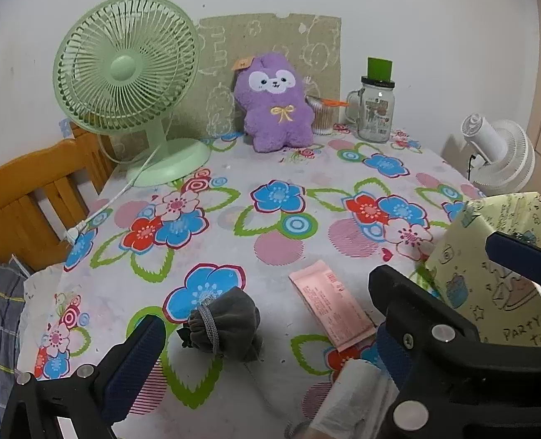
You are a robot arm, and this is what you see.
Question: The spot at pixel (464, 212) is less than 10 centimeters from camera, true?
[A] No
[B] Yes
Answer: [A]

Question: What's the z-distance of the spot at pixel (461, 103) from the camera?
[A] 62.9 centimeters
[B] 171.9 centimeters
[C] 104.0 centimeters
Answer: [A]

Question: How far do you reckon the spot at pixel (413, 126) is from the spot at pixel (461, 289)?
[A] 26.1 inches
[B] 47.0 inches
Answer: [A]

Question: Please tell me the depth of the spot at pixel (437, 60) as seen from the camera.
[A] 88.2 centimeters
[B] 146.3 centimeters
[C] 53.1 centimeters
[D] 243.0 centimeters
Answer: [C]

